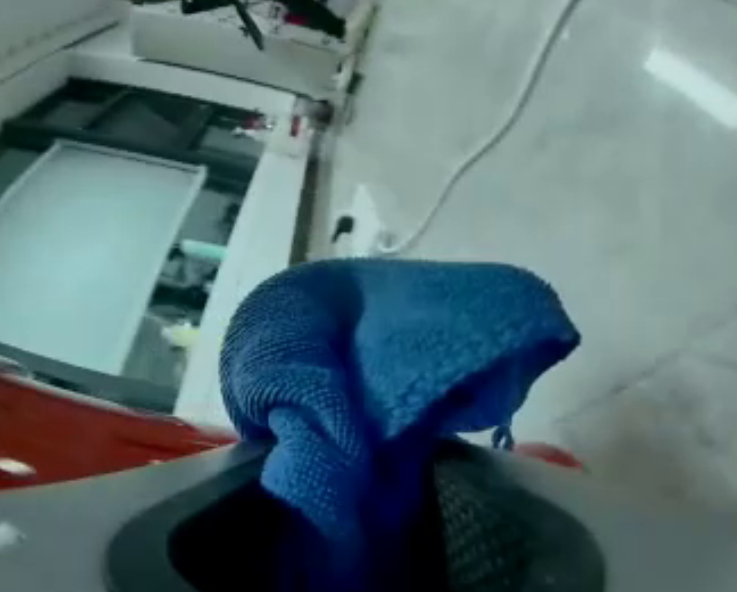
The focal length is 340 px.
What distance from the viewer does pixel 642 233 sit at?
0.527ft

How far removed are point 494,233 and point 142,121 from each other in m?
2.99

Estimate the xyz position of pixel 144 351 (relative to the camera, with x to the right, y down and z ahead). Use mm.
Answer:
(-1018, 267, 1399)

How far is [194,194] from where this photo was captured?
6.516 ft

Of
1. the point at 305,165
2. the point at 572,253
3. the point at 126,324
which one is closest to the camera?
the point at 572,253

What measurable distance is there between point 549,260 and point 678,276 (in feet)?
0.31

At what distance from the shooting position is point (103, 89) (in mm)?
2238

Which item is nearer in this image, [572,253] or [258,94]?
[572,253]

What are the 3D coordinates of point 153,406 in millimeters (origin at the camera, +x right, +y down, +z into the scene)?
(-812, 431, 1158)

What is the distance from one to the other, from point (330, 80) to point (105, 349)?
242.3cm

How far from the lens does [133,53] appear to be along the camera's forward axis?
6.806ft

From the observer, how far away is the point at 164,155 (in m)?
2.01

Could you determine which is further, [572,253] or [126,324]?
[126,324]

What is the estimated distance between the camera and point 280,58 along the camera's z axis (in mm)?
2263

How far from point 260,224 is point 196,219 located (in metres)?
0.68

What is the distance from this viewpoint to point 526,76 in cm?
26.3

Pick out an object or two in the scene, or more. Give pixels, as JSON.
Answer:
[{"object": "cloth", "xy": [378, 356]}]

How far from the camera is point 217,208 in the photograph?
2.10 meters
